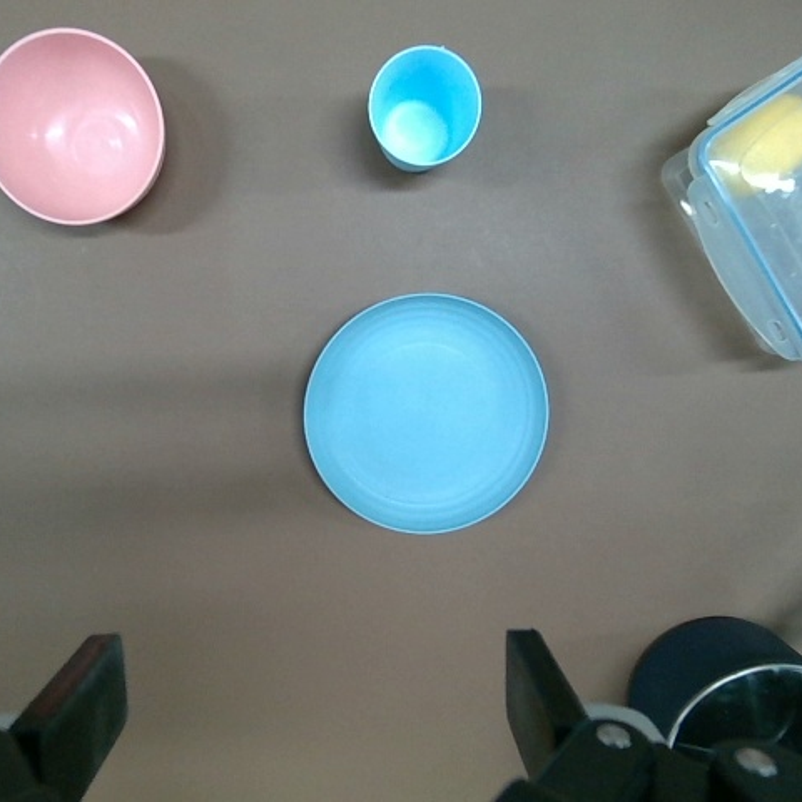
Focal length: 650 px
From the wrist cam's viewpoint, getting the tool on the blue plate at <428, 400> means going up.
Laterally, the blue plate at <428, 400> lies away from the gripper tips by 72 millimetres right.
